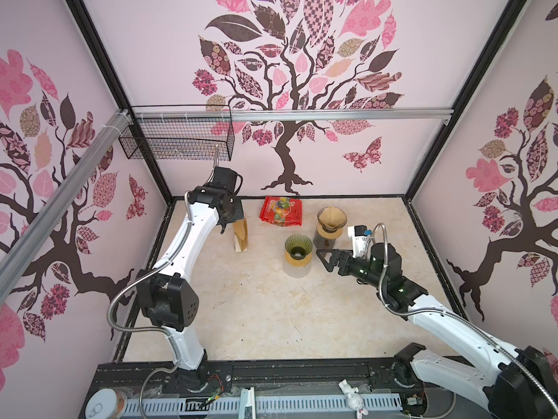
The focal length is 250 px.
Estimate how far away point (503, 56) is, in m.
0.770
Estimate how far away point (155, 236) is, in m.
1.138
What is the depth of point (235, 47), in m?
0.782
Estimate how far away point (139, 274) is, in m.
0.464
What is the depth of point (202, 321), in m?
0.856
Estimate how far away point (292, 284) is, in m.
0.944
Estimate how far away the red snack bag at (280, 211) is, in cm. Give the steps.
Physical size ≈ 18.6 cm
Endpoints: (260, 211), (301, 211)
Size in the image = 301 - 260 = 41 px
Depth = focal length · physical size / size in the image = 250 · 18.6 / 41 = 113.4 cm
